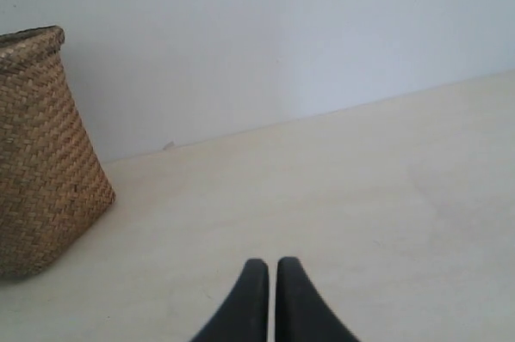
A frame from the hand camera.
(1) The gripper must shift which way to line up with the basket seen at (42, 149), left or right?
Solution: left
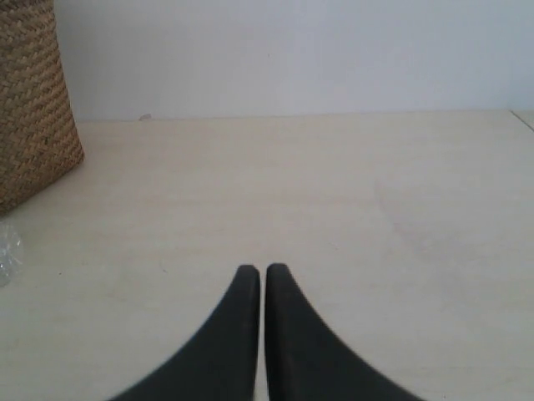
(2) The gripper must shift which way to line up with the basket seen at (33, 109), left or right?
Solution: left
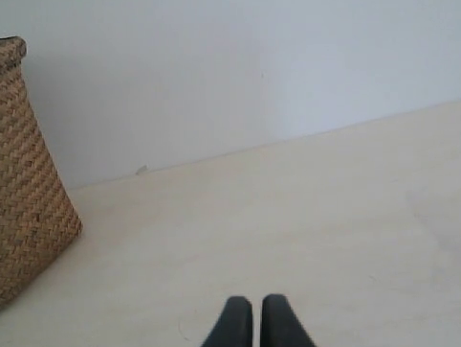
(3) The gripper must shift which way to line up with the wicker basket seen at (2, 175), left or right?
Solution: left
